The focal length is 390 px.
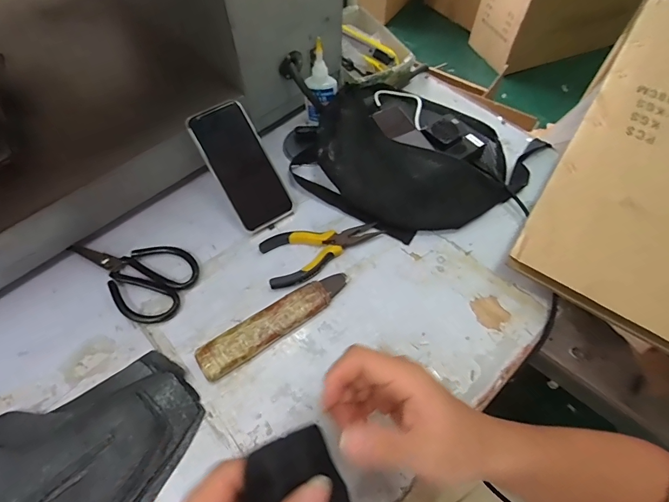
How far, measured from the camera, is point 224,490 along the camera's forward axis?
0.732 feet

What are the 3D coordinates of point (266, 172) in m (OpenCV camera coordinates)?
(-0.089, -0.102, 0.511)

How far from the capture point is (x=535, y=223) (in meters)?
0.483

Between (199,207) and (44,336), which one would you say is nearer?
(44,336)

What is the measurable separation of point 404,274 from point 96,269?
380 millimetres

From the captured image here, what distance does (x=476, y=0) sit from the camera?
186.0cm

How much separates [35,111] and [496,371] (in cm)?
64.9

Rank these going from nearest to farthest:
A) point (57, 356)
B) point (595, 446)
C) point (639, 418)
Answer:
point (595, 446), point (57, 356), point (639, 418)

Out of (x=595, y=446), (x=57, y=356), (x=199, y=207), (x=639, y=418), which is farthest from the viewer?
(x=639, y=418)

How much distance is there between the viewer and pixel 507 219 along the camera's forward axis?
0.529 metres

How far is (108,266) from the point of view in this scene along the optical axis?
47.6cm

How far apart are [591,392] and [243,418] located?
1048 mm

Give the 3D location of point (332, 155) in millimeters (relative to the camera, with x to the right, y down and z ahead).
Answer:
(-3, -125, 513)

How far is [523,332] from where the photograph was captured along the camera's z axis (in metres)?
0.449

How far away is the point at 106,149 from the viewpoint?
51.1 centimetres

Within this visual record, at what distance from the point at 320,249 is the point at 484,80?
190.2 cm

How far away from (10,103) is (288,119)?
0.369 meters

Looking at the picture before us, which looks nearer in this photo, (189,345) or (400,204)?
(189,345)

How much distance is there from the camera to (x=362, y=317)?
45.8cm

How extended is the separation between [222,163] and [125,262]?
0.171 m

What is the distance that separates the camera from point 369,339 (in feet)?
1.463

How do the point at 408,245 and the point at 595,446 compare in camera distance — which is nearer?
the point at 595,446

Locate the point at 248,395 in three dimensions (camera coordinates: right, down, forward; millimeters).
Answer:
(-91, 152, 413)
